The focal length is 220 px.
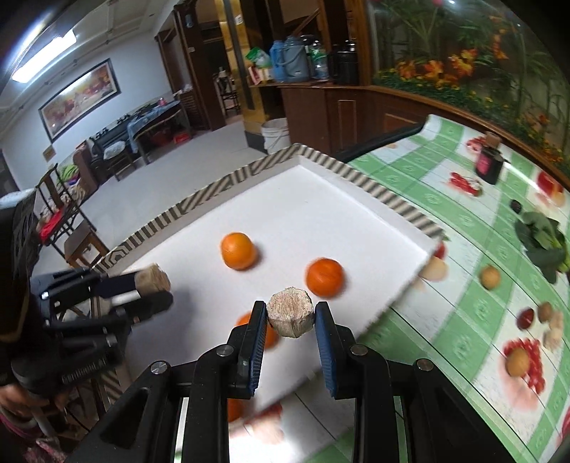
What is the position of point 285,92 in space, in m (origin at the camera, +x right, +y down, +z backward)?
(-0.006, -1.135, -1.239)

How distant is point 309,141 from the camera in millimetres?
1444

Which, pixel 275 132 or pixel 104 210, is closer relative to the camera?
pixel 275 132

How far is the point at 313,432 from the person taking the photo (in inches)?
4.66

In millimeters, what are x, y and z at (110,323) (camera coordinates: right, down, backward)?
(-111, 44, -100)

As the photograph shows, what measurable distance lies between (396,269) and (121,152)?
406.6 cm

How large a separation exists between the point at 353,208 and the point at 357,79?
4.123 feet

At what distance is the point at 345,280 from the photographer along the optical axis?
0.630ft

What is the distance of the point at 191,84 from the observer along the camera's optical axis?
2648mm

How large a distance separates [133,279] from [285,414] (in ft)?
0.544

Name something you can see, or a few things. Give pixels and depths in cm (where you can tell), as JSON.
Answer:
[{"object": "orange", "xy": [325, 278], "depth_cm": 16.9}, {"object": "similar beige chunk", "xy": [291, 316], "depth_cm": 11.1}, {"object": "dark jar", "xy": [487, 164]}, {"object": "green fruit-print tablecloth", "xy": [463, 285], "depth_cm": 16.8}]

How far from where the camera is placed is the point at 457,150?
34.0 centimetres

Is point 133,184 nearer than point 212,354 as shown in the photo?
No

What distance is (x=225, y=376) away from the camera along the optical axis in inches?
2.68

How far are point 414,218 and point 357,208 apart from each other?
70 mm

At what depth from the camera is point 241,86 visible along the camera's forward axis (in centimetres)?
162.8

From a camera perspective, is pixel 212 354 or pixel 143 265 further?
pixel 143 265

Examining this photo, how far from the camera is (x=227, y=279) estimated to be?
8.17 inches
